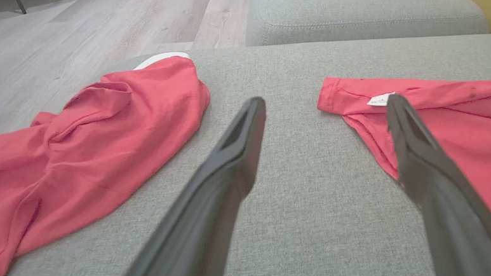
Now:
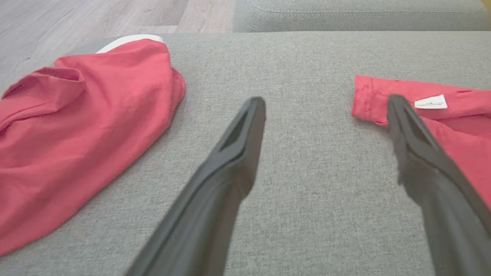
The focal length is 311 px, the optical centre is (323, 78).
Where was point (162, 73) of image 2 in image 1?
[191, 84]
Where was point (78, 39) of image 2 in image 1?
[102, 59]
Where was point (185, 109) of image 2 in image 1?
[210, 113]
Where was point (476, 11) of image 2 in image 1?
[472, 16]
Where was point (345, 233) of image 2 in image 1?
[346, 206]
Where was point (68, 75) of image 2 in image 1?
[118, 88]
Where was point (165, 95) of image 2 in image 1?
[195, 101]
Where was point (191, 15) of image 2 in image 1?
[206, 31]
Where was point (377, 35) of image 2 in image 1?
[376, 43]
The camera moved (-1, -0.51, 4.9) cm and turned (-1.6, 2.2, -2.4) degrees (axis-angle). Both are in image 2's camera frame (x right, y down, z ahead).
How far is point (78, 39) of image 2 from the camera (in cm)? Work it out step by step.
Match in image 1: (102, 59)
Lens distortion: too large to triangulate
Depth ≈ 107.3 cm
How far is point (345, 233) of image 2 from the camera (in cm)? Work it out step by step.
Match in image 1: (346, 206)
Lens distortion: small
Without the rotation = (346, 206) rotated by (1.6, -2.2, 2.4) degrees = (329, 196)
Parallax in y = 196 - 233 = -37 px
Pixels from centre = 196 - 78 = 118 px
Depth = (focal length · move down - pixels from centre · move ahead) / parallax = (311 · (-0.51) - 118 · 4.9) / (-37) = (-158.61 - 578.2) / (-37) = -736.81 / (-37) = 19.9 cm
